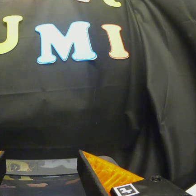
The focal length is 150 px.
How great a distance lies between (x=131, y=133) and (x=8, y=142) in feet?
2.750

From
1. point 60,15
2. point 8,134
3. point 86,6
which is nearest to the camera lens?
point 8,134

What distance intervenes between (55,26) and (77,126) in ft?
2.331

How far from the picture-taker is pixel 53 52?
776 mm

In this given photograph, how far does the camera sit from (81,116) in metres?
0.867

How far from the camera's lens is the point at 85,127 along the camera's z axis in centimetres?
89.0

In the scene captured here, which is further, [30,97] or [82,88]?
[82,88]

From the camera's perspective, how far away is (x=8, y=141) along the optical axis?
2.370 ft

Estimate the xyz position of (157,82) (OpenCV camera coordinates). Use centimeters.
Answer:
(38.4, -10.4, 87.4)

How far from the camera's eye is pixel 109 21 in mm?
952

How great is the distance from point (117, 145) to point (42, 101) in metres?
0.668

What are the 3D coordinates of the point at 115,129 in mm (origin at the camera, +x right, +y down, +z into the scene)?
(133, 240, 1009)

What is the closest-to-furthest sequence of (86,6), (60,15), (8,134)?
(8,134)
(60,15)
(86,6)

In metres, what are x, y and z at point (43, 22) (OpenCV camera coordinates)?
(-0.298, -0.538, 0.758)

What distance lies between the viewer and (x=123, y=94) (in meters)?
1.002

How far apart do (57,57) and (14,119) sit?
47.4 cm

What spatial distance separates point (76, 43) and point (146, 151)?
3.027ft

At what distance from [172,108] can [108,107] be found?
16.38 inches

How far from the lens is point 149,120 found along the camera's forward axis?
3.101 feet

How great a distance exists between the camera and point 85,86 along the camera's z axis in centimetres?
86.0

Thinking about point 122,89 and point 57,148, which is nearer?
point 57,148

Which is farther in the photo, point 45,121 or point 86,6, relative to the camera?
point 86,6

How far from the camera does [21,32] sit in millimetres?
715
